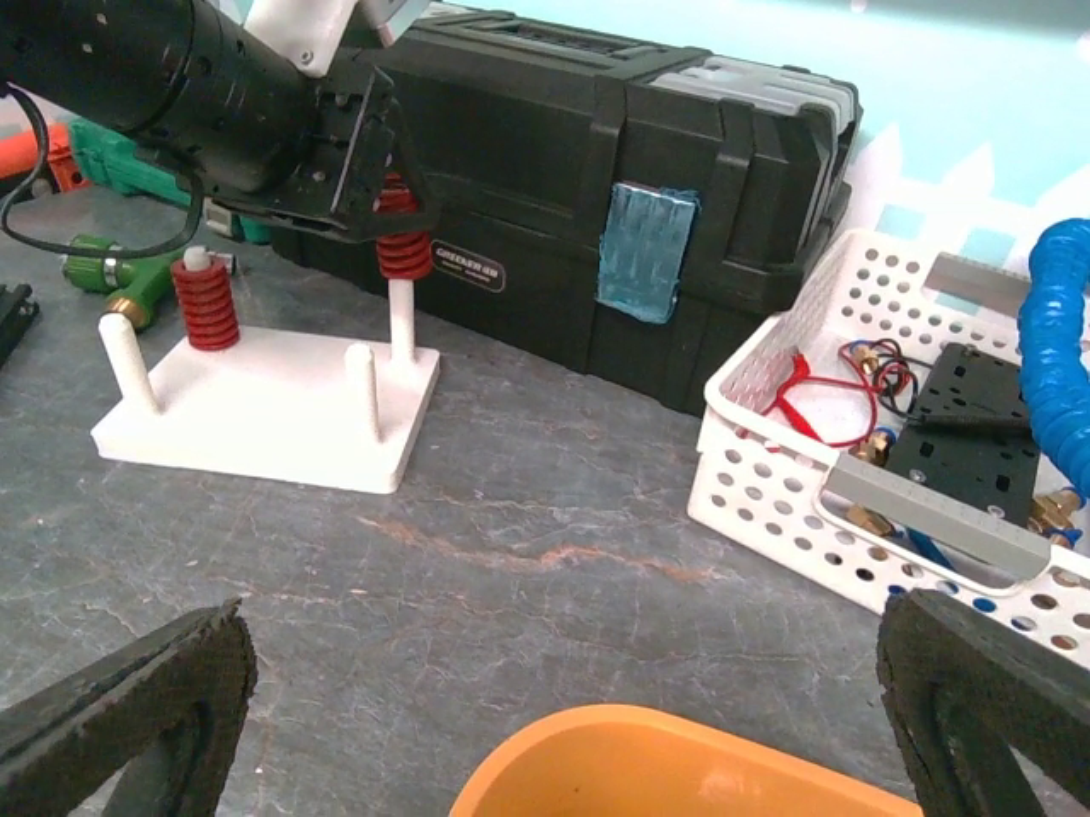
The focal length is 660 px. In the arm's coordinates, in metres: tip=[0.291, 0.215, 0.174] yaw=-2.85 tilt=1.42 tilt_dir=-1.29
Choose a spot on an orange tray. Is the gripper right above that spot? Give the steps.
Orange tray: pixel (596, 761)
Where the gripper would land: below the image
Offset right in the image ≈ 0.027 m
Offset up in the image ≈ 0.039 m
Image right, in the arm's axes = (cos(yaw), sin(yaw)) = (cos(-2.85), sin(-2.85)) = (-0.958, -0.287)
Image up, in the arm's axes = (-sin(yaw), cos(yaw)) = (0.287, -0.958)
Move = offset right * image right + offset up * image up = 0.027 * (-0.958, -0.287) + 0.039 * (0.287, -0.958) = (-0.015, -0.045) m
New position = tip + move = (0.291, 0.215) + (-0.015, -0.045) = (0.276, 0.170) m
Length of the move = sqrt((-0.015)^2 + (-0.045)^2) = 0.047 m
Lined up (within 0.02 m)? 0.047 >= 0.02, so no
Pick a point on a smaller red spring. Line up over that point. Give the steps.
Smaller red spring: pixel (206, 302)
Where the gripper would land: below the image
Offset right in the image ≈ -0.188 m
Offset up in the image ≈ 0.280 m
Image right, in the arm's axes = (cos(yaw), sin(yaw)) = (cos(-2.85), sin(-2.85)) = (-0.958, -0.287)
Image up, in the arm's axes = (-sin(yaw), cos(yaw)) = (0.287, -0.958)
Move = offset right * image right + offset up * image up = -0.188 * (-0.958, -0.287) + 0.280 * (0.287, -0.958) = (0.260, -0.214) m
New position = tip + move = (0.291, 0.215) + (0.260, -0.214) = (0.551, 0.001) m
Length of the move = sqrt(0.260^2 + (-0.214)^2) = 0.337 m
Already lined up (within 0.02 m)? 0.337 >= 0.02, so no
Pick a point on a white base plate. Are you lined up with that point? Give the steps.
White base plate: pixel (269, 409)
Where the gripper would land: below the image
Offset right in the image ≈ -0.139 m
Offset up in the image ≈ 0.232 m
Image right, in the arm's axes = (cos(yaw), sin(yaw)) = (cos(-2.85), sin(-2.85)) = (-0.958, -0.287)
Image up, in the arm's axes = (-sin(yaw), cos(yaw)) = (0.287, -0.958)
Move = offset right * image right + offset up * image up = -0.139 * (-0.958, -0.287) + 0.232 * (0.287, -0.958) = (0.200, -0.182) m
New position = tip + move = (0.291, 0.215) + (0.200, -0.182) = (0.491, 0.033) m
Length of the move = sqrt(0.200^2 + (-0.182)^2) = 0.270 m
Lined up (within 0.02 m)? 0.270 >= 0.02, so no
